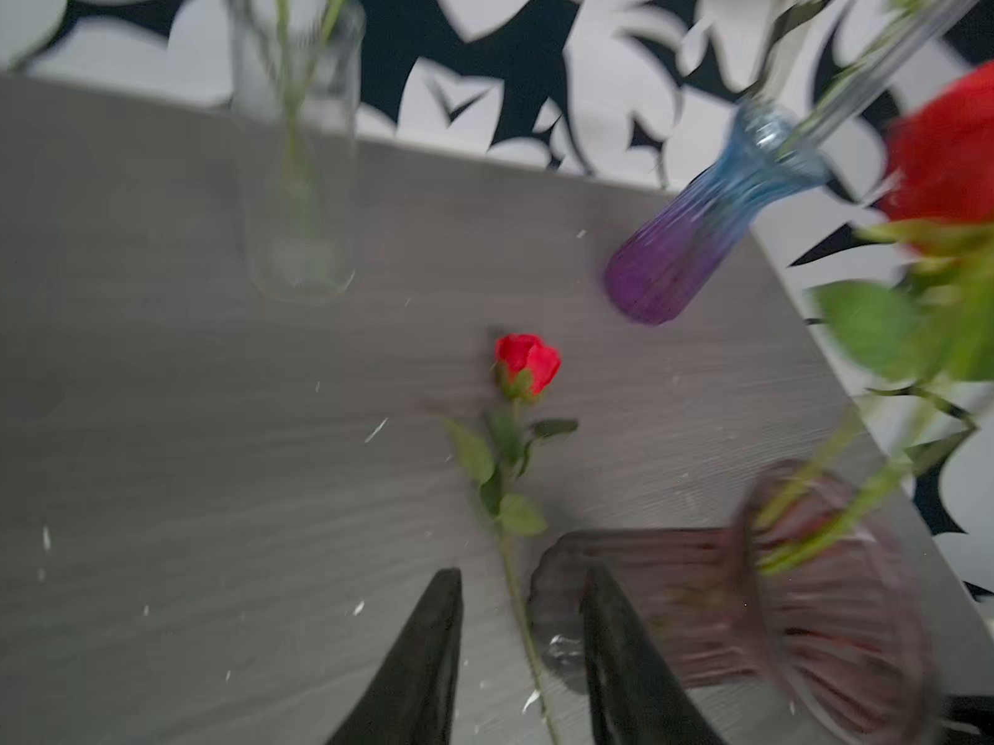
Q: Which way, rightward or leftward in the camera's view, must the vase at (x=294, y=40) be slid to knock into the thin green stem at (x=506, y=539)? Answer in JSON.
A: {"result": "rightward"}
Q: After a quarter turn to the left, which edge would the vase at (x=294, y=40) be closer to, the bottom or top? Answer in JSON.
A: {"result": "bottom"}
Q: To make the vase at (x=294, y=40) as far from the camera as the thin green stem at (x=506, y=539), which way would the vase at (x=294, y=40) need to move, away from the camera or toward the camera? Answer in JSON.
A: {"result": "away from the camera"}
